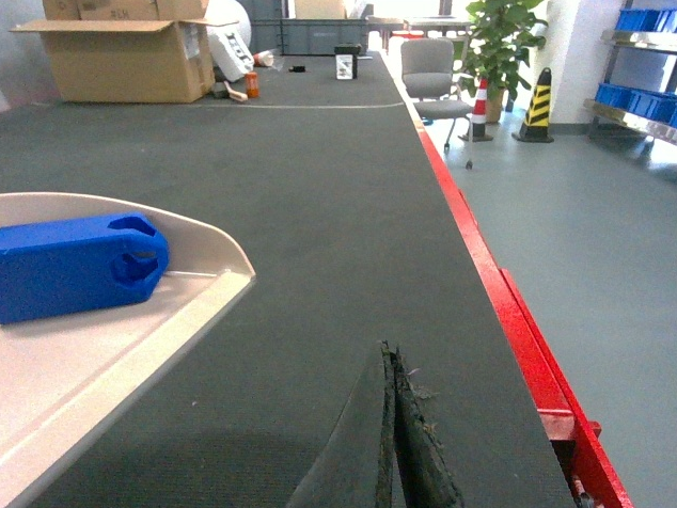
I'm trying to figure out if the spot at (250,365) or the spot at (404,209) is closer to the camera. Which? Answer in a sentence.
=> Checking the spot at (250,365) against the spot at (404,209), the one with less depth is the spot at (250,365).
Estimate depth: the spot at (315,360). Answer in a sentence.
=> The estimated depth of the spot at (315,360) from the camera is 39.8 cm.
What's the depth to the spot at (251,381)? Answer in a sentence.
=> Looking through the camera, the spot at (251,381) is about 37.7 cm away.
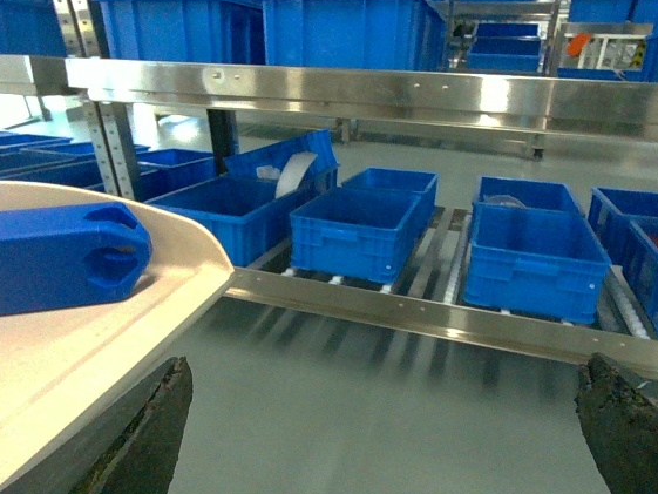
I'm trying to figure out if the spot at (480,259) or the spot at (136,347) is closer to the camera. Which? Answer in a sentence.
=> Checking the spot at (480,259) against the spot at (136,347), the one with less depth is the spot at (136,347).
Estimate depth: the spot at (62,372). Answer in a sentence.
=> The estimated depth of the spot at (62,372) from the camera is 22.1 cm.
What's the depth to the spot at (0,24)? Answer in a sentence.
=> Looking through the camera, the spot at (0,24) is about 132.6 cm away.
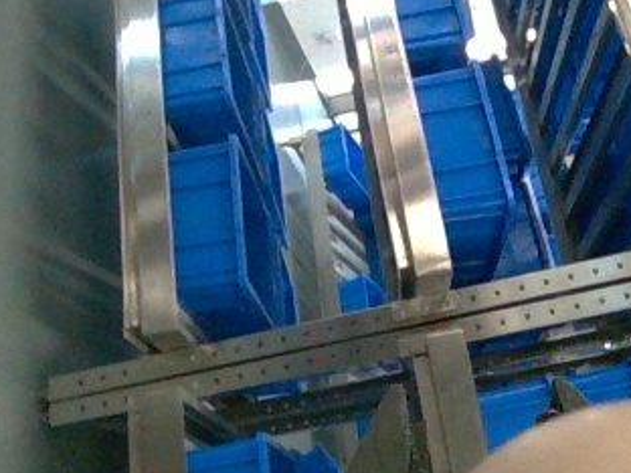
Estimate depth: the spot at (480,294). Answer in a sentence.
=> The estimated depth of the spot at (480,294) from the camera is 161.8 cm.
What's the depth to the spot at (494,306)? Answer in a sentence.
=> Looking through the camera, the spot at (494,306) is about 160.4 cm away.
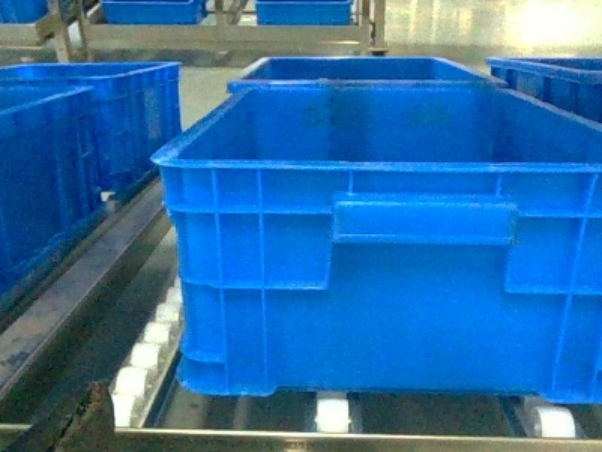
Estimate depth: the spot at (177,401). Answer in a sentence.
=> The estimated depth of the spot at (177,401) from the camera is 43.4 cm.
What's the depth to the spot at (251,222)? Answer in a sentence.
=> Looking through the camera, the spot at (251,222) is about 36.3 cm away.
